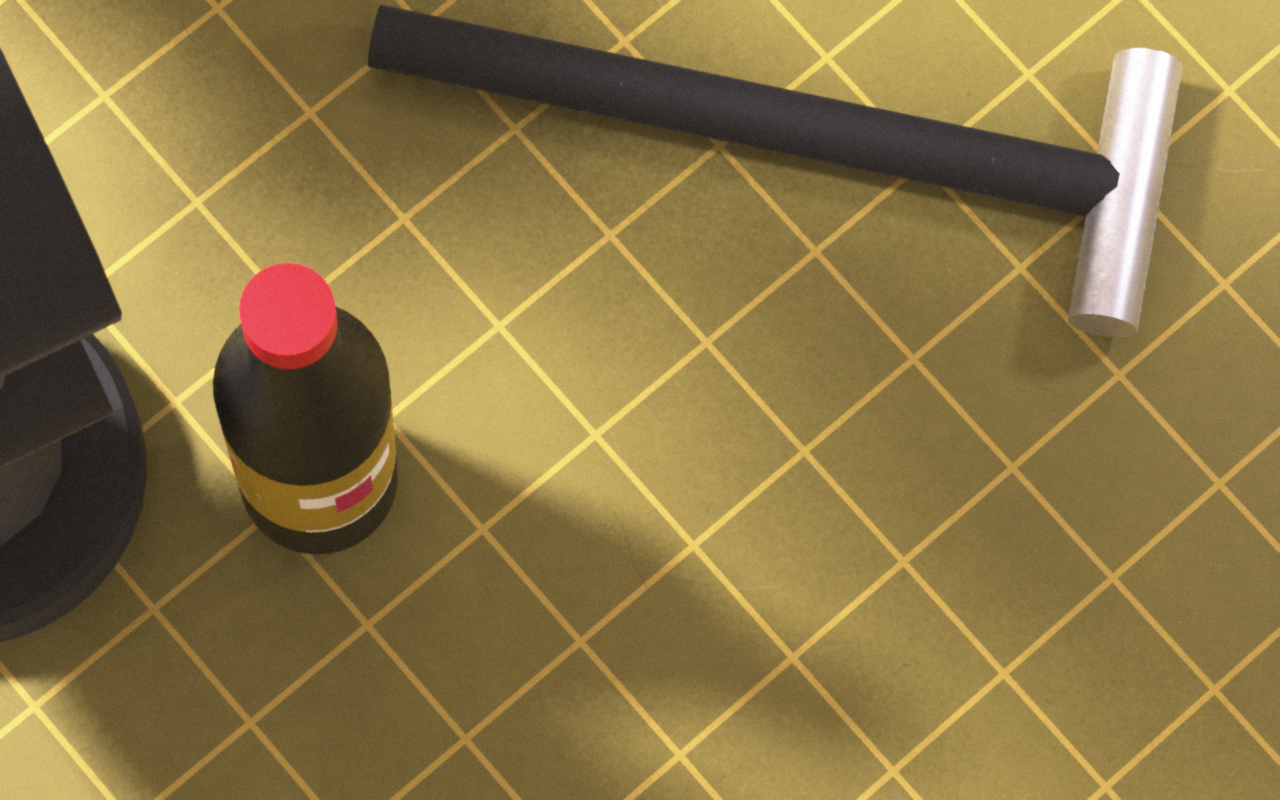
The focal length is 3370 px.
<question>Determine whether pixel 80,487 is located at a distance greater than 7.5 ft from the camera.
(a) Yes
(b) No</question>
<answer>(b) No</answer>
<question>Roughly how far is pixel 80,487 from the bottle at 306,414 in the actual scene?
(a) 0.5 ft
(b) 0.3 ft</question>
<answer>(a) 0.5 ft</answer>
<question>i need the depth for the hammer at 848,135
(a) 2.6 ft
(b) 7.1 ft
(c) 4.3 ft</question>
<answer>(c) 4.3 ft</answer>
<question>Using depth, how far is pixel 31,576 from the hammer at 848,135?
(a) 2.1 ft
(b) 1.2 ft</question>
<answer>(b) 1.2 ft</answer>
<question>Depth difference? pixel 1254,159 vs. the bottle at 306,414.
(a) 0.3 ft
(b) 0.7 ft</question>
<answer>(b) 0.7 ft</answer>
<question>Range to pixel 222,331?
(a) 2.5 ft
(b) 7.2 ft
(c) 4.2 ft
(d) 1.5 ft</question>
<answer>(c) 4.2 ft</answer>
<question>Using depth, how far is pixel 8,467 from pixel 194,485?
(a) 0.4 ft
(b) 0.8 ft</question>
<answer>(a) 0.4 ft</answer>
